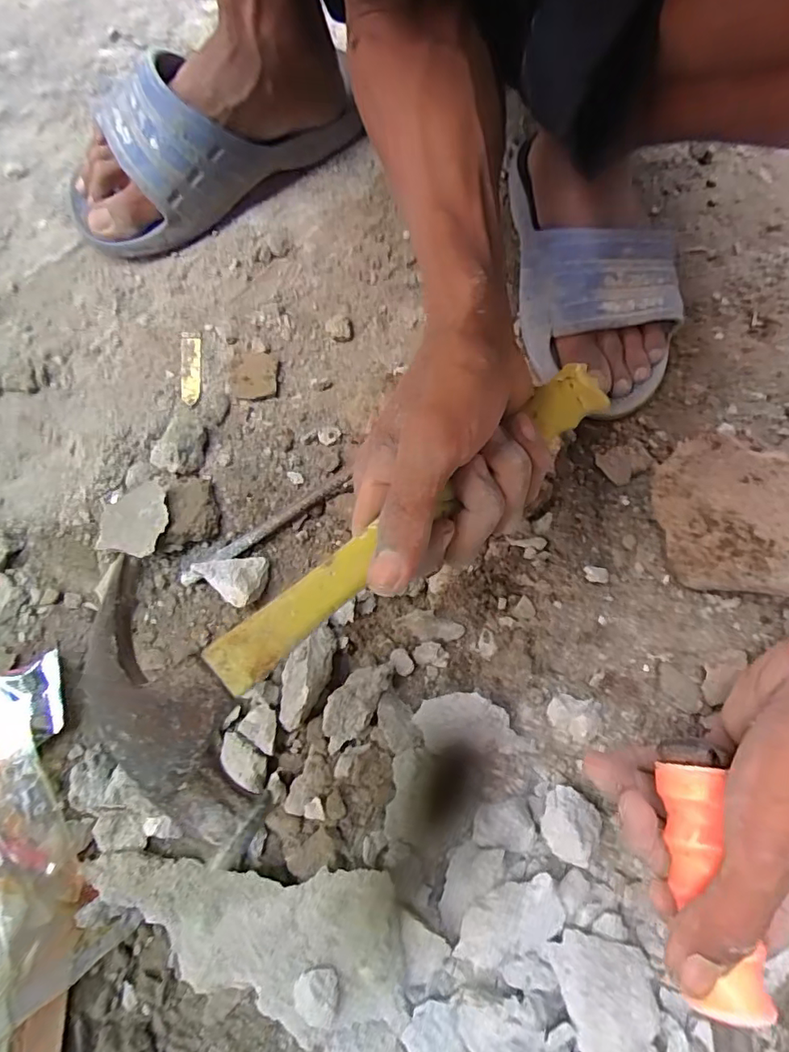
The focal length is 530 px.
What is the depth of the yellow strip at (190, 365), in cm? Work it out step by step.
Opposite edges: (191, 334), (190, 406)
Real size across the view ≈ 5.5 cm
Size in pixels = √((191 − 190)² + (406 − 334)²) = 72 px
Distance = focal length × real size / size in pixels = 530 × 5.5 / 72 = 40.5 cm
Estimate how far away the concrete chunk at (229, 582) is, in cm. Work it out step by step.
Opposite edges: (188, 573), (269, 566)
Real size across the view ≈ 5.4 cm
Size in pixels = √((269 − 188)² + (573 − 566)²) = 81 px
Distance = focal length × real size / size in pixels = 530 × 5.4 / 81 = 35.3 cm
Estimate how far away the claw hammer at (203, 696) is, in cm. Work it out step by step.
Opposite edges: (576, 363), (186, 837)
Real size across the view ≈ 27.1 cm
Size in pixels = √((576 − 186)² + (837 − 363)²) = 614 px
Distance = focal length × real size / size in pixels = 530 × 27.1 / 614 = 23.4 cm
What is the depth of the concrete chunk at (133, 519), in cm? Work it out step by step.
Opposite edges: (143, 482), (143, 557)
Real size across the view ≈ 5.1 cm
Size in pixels = 557 − 482 = 75 px
Distance = focal length × real size / size in pixels = 530 × 5.1 / 75 = 36.0 cm
